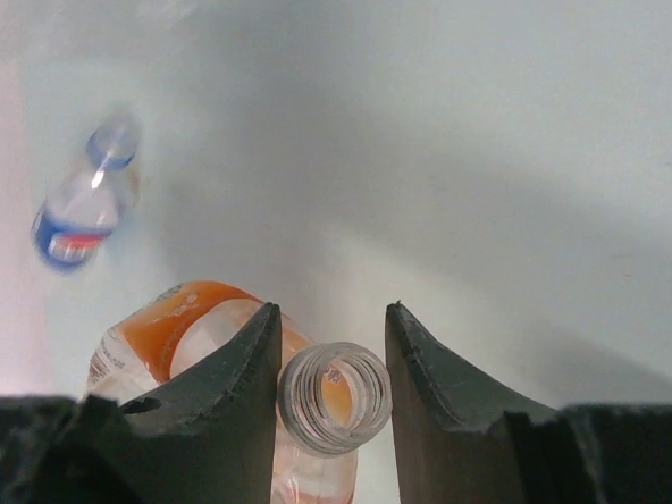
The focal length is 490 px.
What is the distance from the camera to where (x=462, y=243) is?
0.712 ft

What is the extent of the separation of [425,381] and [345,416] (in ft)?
0.174

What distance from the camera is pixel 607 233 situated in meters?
0.178

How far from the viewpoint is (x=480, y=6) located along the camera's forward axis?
18.9cm

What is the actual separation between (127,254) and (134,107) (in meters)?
0.131

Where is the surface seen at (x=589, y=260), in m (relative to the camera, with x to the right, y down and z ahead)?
(0.096, 0.003, 0.184)

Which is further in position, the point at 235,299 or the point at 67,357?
the point at 67,357

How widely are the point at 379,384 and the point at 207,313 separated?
0.065 m

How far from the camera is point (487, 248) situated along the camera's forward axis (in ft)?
0.687

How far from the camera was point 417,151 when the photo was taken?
0.222 metres

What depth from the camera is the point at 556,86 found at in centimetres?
17.8

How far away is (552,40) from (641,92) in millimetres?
36

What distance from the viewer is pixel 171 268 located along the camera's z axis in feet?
1.267

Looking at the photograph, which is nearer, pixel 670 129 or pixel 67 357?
pixel 670 129

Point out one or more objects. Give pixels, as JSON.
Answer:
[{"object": "clear orange-labelled plastic bottle", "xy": [333, 399]}]

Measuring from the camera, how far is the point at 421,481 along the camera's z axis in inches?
3.23

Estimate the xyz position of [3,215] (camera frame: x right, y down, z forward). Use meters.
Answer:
(-0.408, -0.045, 0.596)

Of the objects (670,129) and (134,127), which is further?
(134,127)
